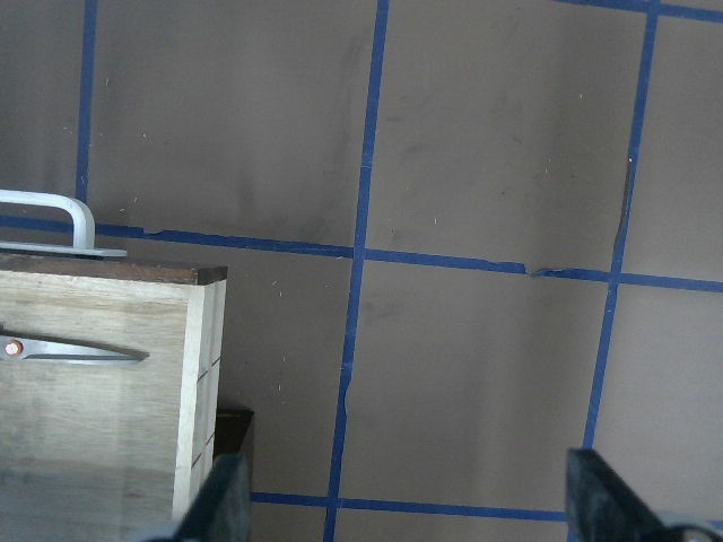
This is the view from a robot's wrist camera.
The fingertips would come level with the scissors near (18, 347) after a forward move of 178 millimeters.
Relative to the jaws, the side-to-side position of the scissors near (18, 347) is 239 millimeters to the left.
